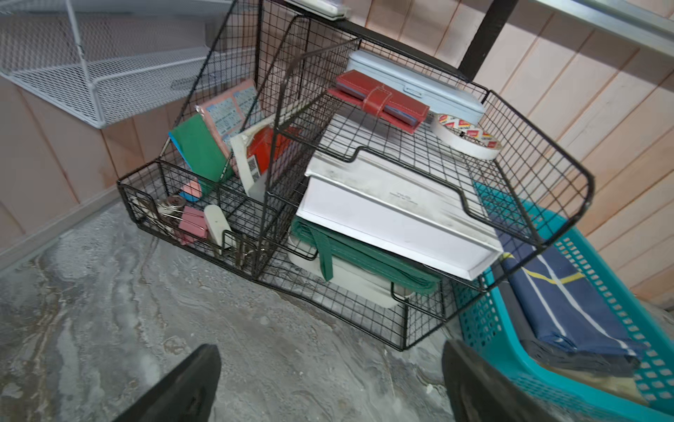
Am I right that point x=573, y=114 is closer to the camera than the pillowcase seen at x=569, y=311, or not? No.
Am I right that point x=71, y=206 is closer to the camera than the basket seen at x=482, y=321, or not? No.
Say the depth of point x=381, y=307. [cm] 33.5 cm.
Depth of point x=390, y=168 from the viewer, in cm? 21.0 cm.
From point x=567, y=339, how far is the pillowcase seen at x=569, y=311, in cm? 4.4 cm.
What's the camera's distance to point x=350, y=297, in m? 0.332 m.
